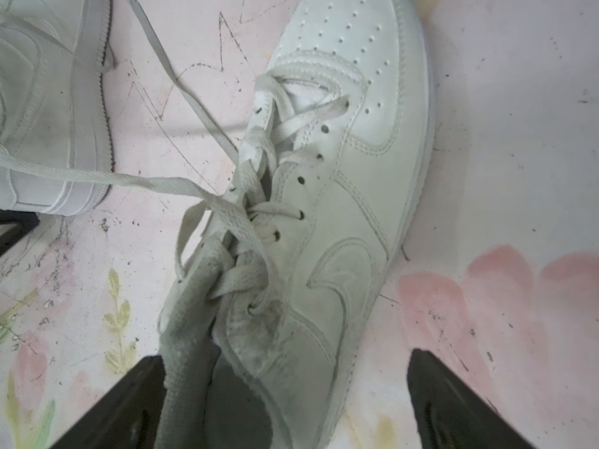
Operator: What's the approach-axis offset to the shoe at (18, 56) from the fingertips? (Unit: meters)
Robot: 0.19 meters ahead.
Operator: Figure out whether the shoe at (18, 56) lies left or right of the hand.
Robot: Confirmed: left.
